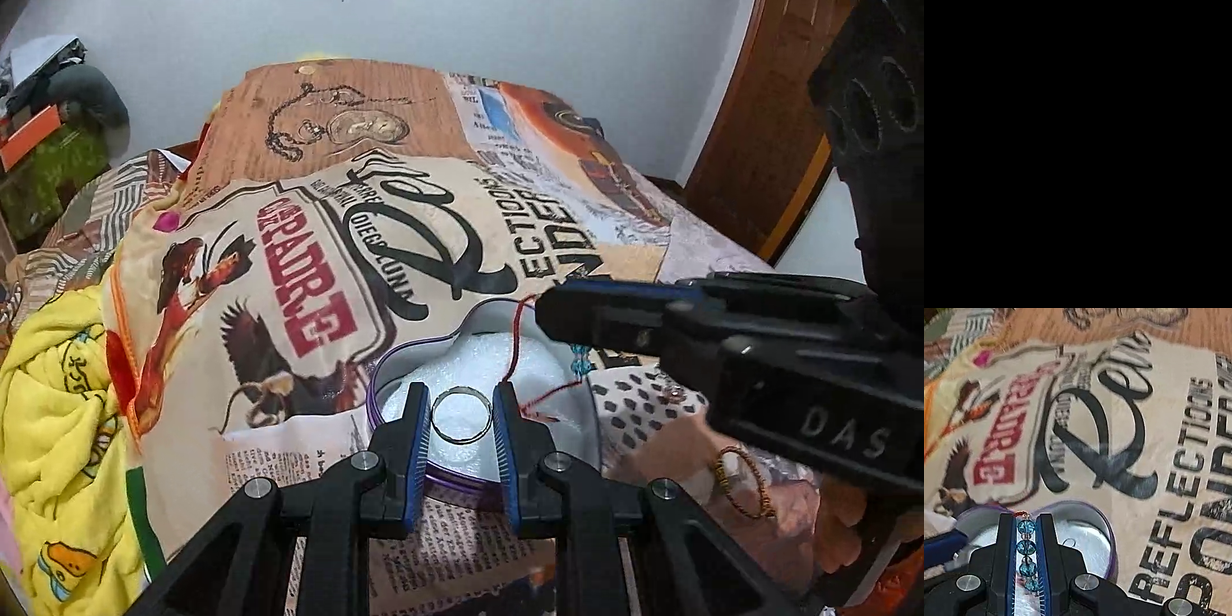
Q: distance between pixel (1109, 587) and pixel (1216, 460)?
1) 129.5 centimetres
2) 32.1 centimetres
3) 16.0 centimetres
4) 64.5 centimetres
3
Who's closer to the camera, pixel (1103, 320) or pixel (1131, 387)?
1) pixel (1103, 320)
2) pixel (1131, 387)
2
Tell me the distance from the viewpoint to pixel (1191, 390).
1) 25.4 centimetres
2) 39.6 centimetres
1
Pixel (925, 390) is how far from the camera?
1) 65.4 centimetres
2) 44.0 centimetres
2
I want the one farther from the camera, pixel (1109, 587) or pixel (1216, 460).
1) pixel (1109, 587)
2) pixel (1216, 460)
2
Can you estimate how far pixel (1131, 387) is from pixel (925, 390)?
1) 18.4 centimetres
2) 5.1 centimetres
3) 34.9 centimetres
4) 9.7 centimetres
3
Tell me how far into the scene pixel (1029, 441) sits, measured from the camera.
1) 24.5 centimetres
2) 8.1 centimetres
3) 14.1 centimetres
4) 42.7 centimetres
1
